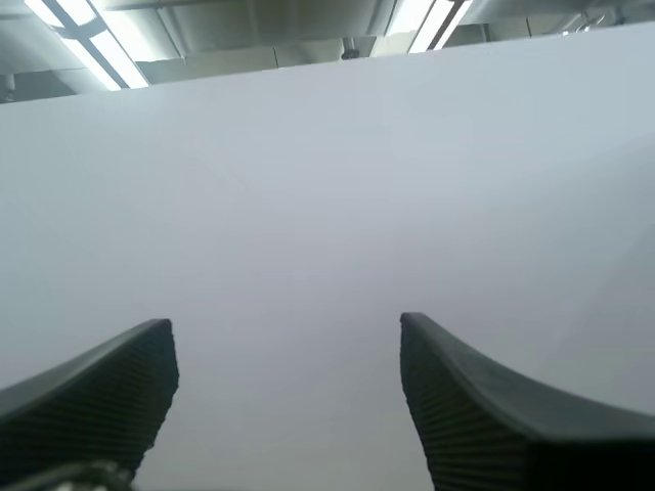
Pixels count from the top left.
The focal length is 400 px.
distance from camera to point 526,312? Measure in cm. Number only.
43.1
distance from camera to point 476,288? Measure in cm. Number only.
42.9
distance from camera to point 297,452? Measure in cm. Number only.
44.0
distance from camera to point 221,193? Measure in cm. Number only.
40.9
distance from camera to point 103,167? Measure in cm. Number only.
40.1
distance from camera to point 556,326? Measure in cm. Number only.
43.3
